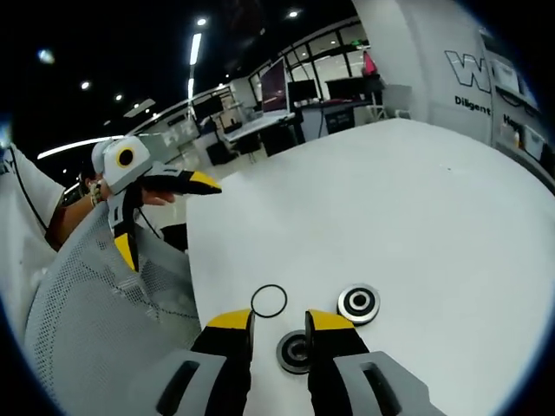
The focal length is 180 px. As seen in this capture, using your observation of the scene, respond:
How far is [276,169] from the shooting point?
49.6 centimetres

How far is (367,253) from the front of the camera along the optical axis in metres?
0.210

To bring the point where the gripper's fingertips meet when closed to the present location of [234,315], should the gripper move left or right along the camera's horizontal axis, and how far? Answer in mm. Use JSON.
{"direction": "left", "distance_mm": 30}

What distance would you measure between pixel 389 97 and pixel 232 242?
8.049 ft

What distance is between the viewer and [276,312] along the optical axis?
0.601 feet

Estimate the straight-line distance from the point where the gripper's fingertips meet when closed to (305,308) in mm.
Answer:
66

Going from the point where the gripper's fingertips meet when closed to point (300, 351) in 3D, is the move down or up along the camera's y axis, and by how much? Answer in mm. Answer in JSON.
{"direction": "down", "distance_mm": 49}

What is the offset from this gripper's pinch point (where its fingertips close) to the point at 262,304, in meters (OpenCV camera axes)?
(-0.024, 0.035, 0.069)

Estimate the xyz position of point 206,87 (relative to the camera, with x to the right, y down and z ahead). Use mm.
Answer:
(-2038, -3723, 3843)

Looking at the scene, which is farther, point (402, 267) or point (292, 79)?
point (292, 79)

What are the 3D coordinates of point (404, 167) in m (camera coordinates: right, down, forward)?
(0.292, -0.125, 0.345)

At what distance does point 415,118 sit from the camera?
1.405 metres

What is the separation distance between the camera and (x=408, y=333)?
0.119 m

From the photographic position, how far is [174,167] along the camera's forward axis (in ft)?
0.766

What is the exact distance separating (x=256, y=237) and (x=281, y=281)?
0.318ft

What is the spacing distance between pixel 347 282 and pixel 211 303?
0.170 m

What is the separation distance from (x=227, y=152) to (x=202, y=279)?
369.6 cm

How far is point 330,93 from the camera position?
271.3 centimetres

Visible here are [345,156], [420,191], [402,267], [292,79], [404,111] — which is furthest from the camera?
[292,79]

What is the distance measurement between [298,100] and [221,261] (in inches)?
105.56

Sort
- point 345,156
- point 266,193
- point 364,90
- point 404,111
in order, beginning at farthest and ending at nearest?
point 364,90, point 404,111, point 345,156, point 266,193

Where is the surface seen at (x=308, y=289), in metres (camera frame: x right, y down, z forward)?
(0.032, 0.078, 0.196)

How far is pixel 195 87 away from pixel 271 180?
17.101ft

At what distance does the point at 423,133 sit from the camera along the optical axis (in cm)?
52.5

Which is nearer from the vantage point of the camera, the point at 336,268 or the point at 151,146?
the point at 336,268

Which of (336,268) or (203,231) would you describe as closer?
(336,268)

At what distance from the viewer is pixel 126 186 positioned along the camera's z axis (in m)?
0.191
